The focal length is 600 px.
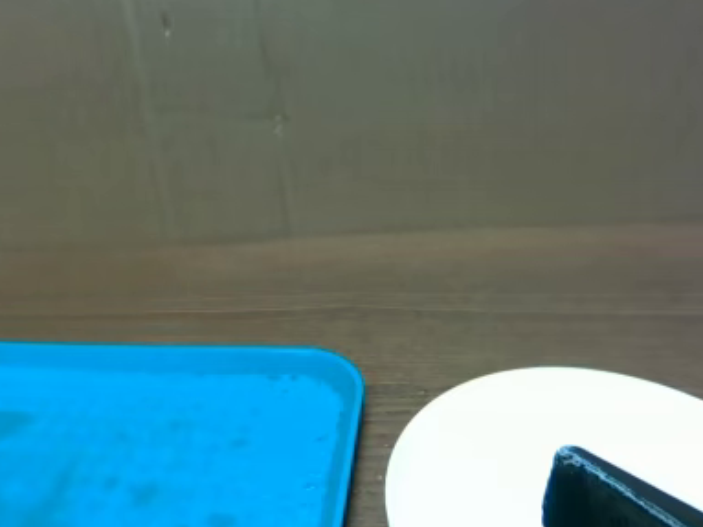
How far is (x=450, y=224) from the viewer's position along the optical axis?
632 mm

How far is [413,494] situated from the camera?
28.9 cm

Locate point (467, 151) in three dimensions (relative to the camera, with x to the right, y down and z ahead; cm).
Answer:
(10.9, -10.8, 59.8)

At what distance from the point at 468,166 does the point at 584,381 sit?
29.9cm

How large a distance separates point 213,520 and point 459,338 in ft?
0.734

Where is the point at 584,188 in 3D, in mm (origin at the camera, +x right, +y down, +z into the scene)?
(216, -71, 600)

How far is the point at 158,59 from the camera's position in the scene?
593 mm

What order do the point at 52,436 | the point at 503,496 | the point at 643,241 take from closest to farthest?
the point at 503,496
the point at 52,436
the point at 643,241

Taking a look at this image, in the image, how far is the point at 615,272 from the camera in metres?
0.523

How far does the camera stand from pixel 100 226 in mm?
683

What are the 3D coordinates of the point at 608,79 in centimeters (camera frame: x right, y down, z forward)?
(22.1, -16.1, 55.8)

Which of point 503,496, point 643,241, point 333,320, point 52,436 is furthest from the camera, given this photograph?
point 643,241

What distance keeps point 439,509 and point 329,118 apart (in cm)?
40.9

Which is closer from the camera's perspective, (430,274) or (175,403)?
(175,403)

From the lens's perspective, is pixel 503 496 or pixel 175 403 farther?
pixel 175 403

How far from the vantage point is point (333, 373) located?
40.9 centimetres

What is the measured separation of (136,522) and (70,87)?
492 mm

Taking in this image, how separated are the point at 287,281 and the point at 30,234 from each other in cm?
37.4

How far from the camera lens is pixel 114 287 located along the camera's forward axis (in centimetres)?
58.2

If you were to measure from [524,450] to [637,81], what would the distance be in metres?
0.373

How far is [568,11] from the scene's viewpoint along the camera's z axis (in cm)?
53.9

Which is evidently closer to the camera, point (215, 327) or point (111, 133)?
point (215, 327)

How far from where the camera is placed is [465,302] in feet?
1.644
